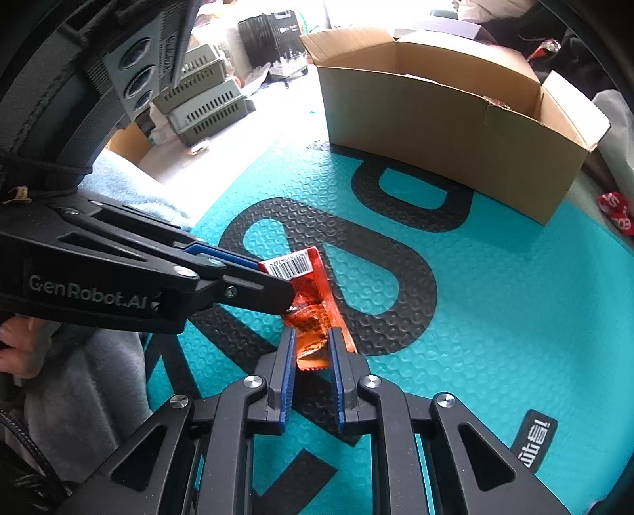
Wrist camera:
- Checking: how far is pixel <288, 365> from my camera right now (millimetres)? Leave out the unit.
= 88
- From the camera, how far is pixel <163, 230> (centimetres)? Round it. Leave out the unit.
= 11
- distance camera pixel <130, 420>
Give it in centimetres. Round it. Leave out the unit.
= 11
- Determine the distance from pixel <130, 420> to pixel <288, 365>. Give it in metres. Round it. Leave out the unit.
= 0.13
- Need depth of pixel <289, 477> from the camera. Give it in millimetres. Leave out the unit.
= 99
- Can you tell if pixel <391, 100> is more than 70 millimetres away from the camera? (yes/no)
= Yes.
